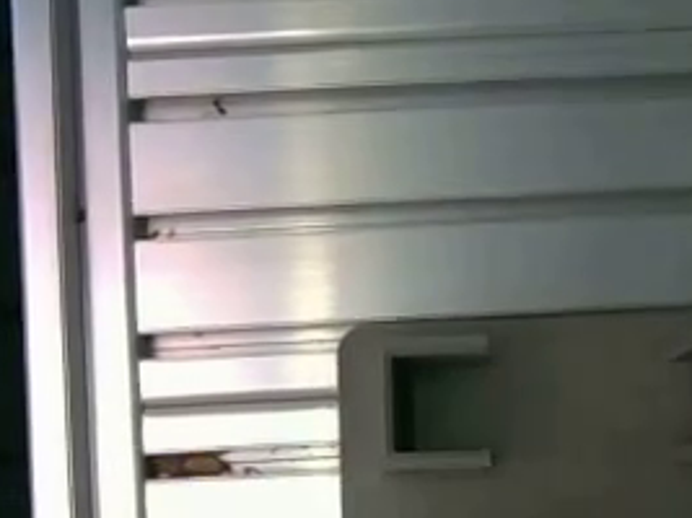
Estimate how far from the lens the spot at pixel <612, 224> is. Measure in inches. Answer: 13.4 inches
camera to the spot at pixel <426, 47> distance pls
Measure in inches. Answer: 14.1 inches
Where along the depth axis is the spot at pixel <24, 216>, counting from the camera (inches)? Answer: 14.3 inches
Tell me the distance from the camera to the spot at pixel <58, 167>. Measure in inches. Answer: 14.3 inches
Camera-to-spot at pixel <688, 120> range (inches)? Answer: 13.5 inches
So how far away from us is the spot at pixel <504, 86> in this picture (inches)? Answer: 14.0 inches
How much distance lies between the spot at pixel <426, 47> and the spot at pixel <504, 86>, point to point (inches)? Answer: 1.1 inches
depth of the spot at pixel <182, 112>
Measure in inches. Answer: 14.4 inches
